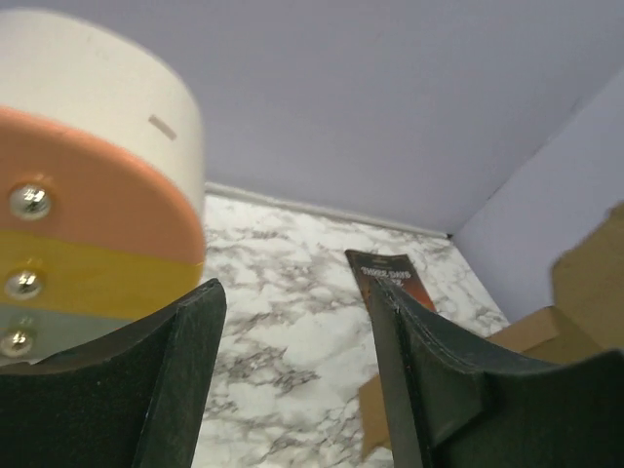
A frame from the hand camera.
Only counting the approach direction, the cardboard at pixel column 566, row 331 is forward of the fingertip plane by 27 mm.
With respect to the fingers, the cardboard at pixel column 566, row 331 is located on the right.
